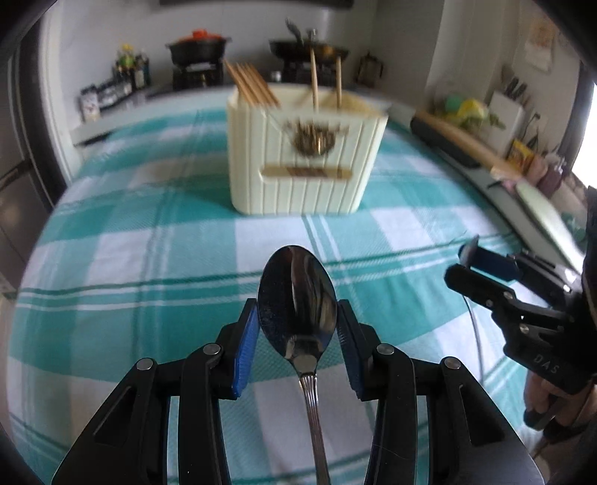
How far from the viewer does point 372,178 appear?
1.160 ft

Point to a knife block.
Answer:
(507, 108)

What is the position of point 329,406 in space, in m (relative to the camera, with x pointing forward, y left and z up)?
(0.137, -0.024, -0.115)

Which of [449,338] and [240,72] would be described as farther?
[240,72]

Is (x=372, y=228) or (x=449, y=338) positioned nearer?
(x=449, y=338)

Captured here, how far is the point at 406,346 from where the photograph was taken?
0.174 meters

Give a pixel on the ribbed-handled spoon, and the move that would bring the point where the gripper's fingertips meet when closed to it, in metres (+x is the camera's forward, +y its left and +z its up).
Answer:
[297,298], offset (-0.023, -0.001, 0.010)

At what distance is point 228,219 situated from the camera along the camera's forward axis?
0.827 feet

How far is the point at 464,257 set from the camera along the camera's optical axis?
0.420 ft

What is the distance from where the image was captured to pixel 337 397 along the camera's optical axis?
143 mm

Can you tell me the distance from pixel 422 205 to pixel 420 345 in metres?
0.231

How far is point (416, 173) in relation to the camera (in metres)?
0.397

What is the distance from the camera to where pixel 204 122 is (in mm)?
458

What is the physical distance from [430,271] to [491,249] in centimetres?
17.3

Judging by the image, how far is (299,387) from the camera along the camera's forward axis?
0.478 ft

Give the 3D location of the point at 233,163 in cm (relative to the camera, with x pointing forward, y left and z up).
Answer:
(21.6, 6.4, 8.4)

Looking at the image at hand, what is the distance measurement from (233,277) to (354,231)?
5.72 inches

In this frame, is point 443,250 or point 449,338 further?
point 443,250

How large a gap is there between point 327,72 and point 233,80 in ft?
2.250
